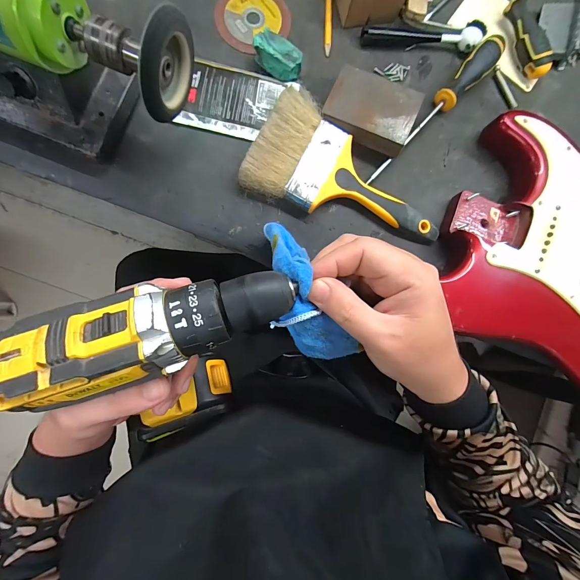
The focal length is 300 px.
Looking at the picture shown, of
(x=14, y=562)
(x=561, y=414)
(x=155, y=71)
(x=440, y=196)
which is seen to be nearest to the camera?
(x=155, y=71)

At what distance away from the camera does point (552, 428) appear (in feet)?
2.492

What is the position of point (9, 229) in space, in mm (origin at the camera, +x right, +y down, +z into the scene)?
(-960, -209, 1013)

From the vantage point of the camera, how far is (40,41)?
0.230m

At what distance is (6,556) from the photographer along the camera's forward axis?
25.6cm

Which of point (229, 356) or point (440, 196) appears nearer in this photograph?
point (440, 196)

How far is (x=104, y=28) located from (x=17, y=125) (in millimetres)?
147

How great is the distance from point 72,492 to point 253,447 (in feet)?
0.561

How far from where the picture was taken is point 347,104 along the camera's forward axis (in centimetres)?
33.3

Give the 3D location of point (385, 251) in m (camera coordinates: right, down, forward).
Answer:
(0.066, -0.027, 0.204)

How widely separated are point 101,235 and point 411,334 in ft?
3.673

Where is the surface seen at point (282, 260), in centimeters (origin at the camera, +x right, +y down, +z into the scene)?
(-0.6, -2.2, 22.5)

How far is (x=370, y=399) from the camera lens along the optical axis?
441 mm

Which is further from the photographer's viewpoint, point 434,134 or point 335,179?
point 434,134

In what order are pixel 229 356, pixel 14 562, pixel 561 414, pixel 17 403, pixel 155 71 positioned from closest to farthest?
pixel 17 403 < pixel 155 71 < pixel 14 562 < pixel 229 356 < pixel 561 414

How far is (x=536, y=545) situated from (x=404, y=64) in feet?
1.676

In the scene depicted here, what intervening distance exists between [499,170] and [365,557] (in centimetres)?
43.4

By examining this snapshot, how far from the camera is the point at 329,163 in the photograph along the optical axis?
325mm

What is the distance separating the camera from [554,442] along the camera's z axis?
753 millimetres

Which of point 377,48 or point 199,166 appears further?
point 377,48

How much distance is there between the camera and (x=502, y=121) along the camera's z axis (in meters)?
0.344

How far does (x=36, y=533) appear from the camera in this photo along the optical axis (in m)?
0.264

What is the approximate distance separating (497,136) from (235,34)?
33.7 centimetres
